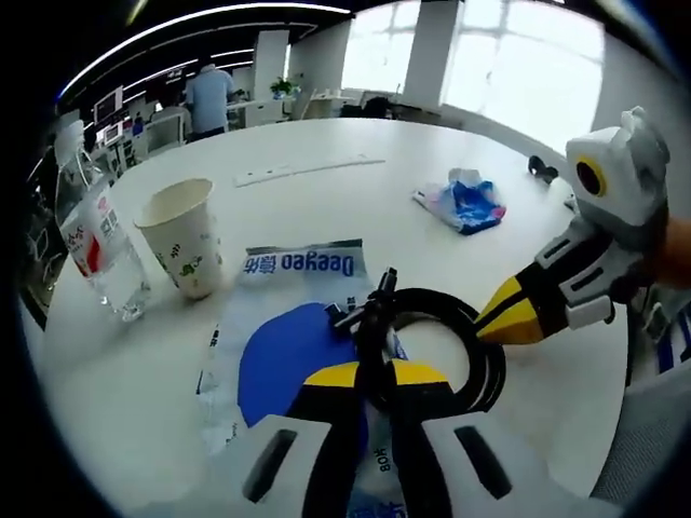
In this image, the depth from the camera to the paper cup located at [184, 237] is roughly 0.11 m.
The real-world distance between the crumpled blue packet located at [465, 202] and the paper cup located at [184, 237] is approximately 0.34 m.
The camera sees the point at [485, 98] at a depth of 1.71 m.
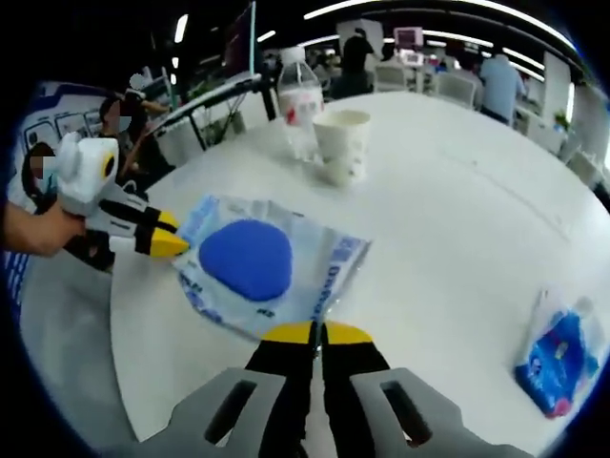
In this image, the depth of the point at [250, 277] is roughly 0.16 m.
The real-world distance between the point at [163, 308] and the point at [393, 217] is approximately 0.26 m.
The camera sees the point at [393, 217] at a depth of 0.20 m.
